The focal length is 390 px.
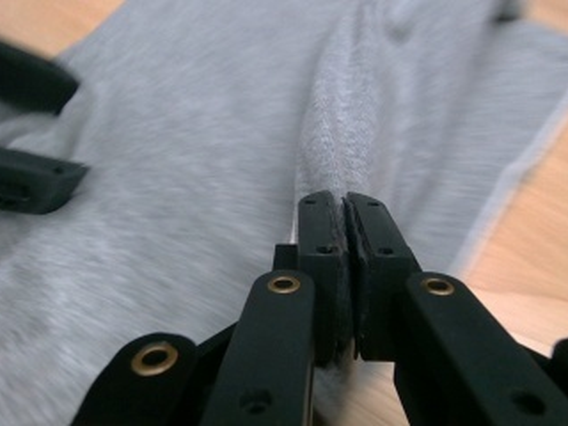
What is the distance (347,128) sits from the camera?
6.37 inches

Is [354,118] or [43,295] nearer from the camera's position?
[43,295]

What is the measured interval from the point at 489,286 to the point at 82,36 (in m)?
0.226

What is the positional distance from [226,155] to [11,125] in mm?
91

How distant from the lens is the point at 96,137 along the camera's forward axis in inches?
6.53

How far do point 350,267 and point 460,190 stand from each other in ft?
0.303

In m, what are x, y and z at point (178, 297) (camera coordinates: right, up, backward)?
(-0.032, -0.026, -0.122)

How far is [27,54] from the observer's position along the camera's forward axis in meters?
0.158

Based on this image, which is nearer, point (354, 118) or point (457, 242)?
point (457, 242)

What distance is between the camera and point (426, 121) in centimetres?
17.6

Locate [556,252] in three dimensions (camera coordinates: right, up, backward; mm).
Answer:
(112, -16, -151)

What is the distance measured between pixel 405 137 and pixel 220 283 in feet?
0.341

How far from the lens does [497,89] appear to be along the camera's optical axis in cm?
19.0

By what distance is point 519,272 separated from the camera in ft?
0.481

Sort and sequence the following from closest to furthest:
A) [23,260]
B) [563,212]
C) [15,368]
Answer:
[15,368], [23,260], [563,212]

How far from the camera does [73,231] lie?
133mm

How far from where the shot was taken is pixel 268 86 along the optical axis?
0.183m
